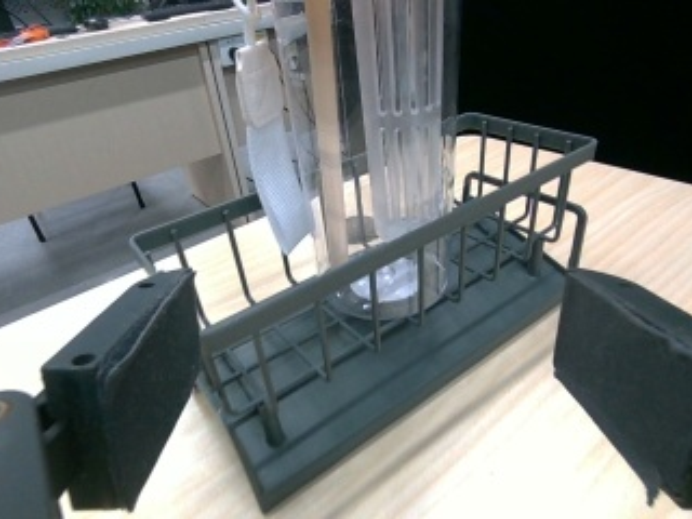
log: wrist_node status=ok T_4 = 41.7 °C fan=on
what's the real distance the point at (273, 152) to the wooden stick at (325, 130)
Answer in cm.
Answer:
3.2
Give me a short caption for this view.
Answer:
Utensils in a dark wire rack
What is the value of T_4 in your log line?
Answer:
41.7 °C
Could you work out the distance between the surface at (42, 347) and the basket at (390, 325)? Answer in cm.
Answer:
24.2
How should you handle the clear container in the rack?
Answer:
Grip it gently and lift it straight up, keeping it upright so the utensils don't fall out.
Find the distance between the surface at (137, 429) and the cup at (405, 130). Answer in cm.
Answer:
15.9
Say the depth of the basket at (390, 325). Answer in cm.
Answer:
26.4
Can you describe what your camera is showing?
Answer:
A dark wire rack on a light wooden table holds a clear container with long utensils in it, with my two dark gripper fingers at either side and a desk in the background.
